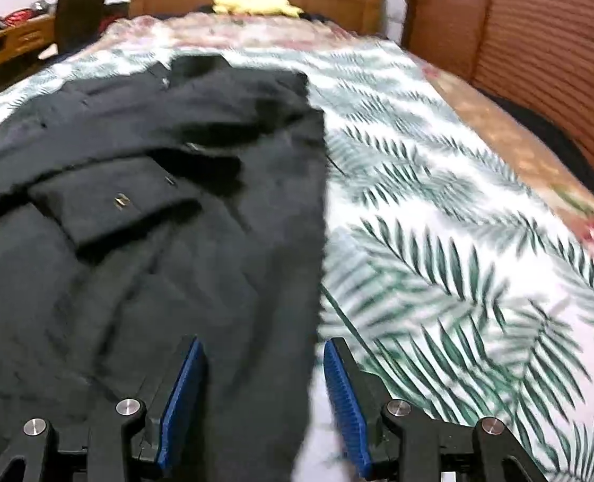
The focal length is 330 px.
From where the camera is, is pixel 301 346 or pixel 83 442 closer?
pixel 83 442

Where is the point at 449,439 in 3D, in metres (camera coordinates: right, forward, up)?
(0.042, 0.068, -0.051)

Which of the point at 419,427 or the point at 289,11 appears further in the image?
the point at 289,11

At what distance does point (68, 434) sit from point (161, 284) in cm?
10.8

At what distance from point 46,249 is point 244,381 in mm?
149

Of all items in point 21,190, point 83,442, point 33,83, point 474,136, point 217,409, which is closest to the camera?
point 83,442

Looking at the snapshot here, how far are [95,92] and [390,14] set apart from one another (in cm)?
187.2

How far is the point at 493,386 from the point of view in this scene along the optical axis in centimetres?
14.0

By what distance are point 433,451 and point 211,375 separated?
0.311 ft

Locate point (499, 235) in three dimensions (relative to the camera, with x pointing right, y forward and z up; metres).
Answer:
(0.167, 0.234, 0.007)

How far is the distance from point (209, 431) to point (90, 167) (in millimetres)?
201

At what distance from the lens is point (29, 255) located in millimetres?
157

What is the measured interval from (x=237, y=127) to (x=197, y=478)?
26.2cm

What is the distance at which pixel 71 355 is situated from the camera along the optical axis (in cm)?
12.3

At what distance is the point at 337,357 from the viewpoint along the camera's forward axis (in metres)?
0.105

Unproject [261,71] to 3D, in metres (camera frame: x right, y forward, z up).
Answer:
(-0.045, 0.424, 0.244)

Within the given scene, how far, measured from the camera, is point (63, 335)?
0.424 ft

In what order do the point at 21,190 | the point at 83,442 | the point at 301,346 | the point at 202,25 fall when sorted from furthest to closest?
the point at 202,25
the point at 21,190
the point at 301,346
the point at 83,442

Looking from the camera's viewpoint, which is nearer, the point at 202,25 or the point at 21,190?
the point at 21,190

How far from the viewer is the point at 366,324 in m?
0.166

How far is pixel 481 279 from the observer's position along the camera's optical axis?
199mm

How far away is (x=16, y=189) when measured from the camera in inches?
7.35

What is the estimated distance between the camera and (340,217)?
234 mm
